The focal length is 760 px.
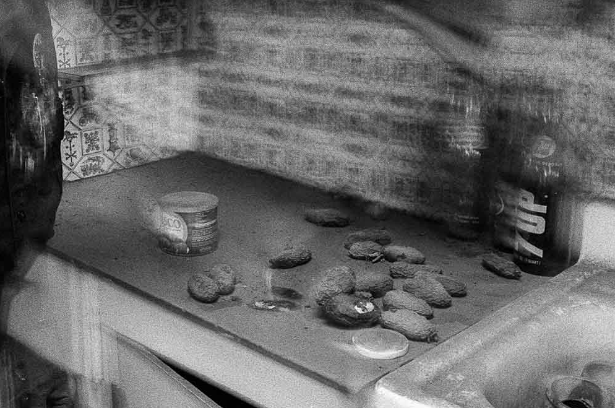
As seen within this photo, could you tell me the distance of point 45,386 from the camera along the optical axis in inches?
48.4

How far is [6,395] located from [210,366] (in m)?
0.39

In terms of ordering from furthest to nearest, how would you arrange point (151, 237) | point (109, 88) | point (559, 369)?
point (109, 88) > point (151, 237) > point (559, 369)

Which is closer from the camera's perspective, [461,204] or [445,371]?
[445,371]

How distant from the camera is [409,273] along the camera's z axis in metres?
1.14

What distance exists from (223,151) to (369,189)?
385 mm

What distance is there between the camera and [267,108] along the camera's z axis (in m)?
1.58

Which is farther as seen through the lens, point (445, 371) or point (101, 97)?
point (101, 97)

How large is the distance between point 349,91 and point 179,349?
61 centimetres

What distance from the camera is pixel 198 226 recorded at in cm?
118

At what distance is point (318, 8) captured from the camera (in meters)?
1.44

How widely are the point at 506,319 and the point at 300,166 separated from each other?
0.65 metres

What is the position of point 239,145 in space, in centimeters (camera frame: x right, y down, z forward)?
(-15, -13, 165)

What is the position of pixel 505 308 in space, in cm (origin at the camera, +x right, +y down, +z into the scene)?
(25, 13, 105)

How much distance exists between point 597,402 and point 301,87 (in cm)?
79

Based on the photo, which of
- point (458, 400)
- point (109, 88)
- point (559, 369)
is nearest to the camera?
point (458, 400)

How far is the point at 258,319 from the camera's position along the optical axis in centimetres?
101

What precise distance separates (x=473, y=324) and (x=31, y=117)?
2.07ft

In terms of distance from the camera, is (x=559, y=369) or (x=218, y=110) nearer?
(x=559, y=369)

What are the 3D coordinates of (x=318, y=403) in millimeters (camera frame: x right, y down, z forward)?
(10, 225, 901)

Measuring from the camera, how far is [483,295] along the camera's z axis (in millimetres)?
1090

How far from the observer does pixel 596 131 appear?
1138 millimetres

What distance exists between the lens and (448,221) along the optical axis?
132 centimetres
